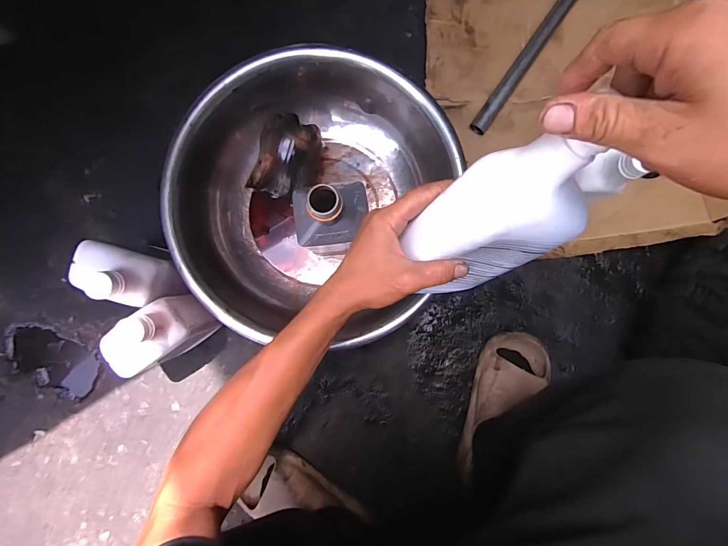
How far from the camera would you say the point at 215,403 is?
33.7 cm

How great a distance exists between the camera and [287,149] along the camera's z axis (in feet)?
1.79

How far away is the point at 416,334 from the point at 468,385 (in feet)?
0.40

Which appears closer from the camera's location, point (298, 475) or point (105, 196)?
point (298, 475)

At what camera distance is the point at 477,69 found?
0.63 meters

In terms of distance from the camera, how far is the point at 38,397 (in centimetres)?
63.6

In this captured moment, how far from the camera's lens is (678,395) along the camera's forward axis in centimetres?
21.4

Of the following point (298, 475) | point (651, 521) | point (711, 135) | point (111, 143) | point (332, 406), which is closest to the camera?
point (711, 135)

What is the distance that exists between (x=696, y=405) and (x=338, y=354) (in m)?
0.48

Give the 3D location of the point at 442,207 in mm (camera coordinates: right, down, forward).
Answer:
(65, -54, 310)

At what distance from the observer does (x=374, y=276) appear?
0.33 m

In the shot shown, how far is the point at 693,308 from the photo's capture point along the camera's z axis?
0.50 metres

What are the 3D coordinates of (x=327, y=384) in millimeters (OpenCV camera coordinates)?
(-61, 188, 628)

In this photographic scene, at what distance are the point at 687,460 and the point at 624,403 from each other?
0.144 ft

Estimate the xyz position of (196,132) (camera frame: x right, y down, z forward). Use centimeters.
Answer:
(-23.7, -19.9, 52.8)

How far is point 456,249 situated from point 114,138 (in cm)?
70.6

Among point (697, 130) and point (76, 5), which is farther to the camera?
point (76, 5)

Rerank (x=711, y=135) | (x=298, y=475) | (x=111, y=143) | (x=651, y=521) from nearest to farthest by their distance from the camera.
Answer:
(x=711, y=135), (x=651, y=521), (x=298, y=475), (x=111, y=143)

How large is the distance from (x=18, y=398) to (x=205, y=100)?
58.8 cm

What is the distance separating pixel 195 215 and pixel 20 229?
1.263ft

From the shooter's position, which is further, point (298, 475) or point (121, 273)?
point (298, 475)

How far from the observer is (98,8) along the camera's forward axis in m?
0.63

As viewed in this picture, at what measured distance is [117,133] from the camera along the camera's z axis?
702mm
